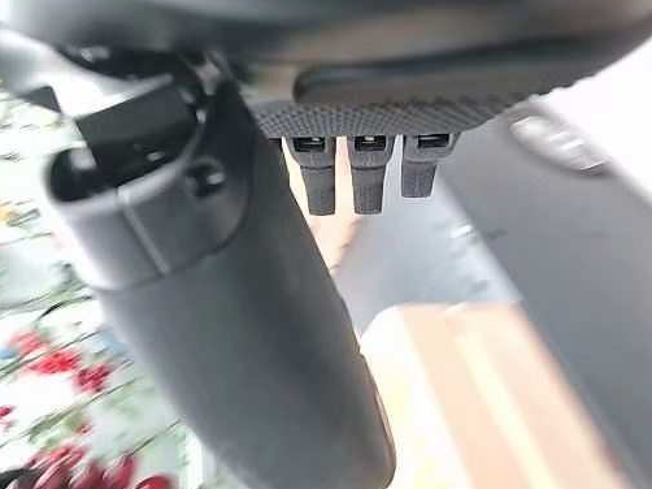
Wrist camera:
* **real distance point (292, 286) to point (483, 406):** 31.3 cm
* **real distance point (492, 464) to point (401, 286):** 27.6 cm
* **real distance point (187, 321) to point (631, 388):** 44.1 cm
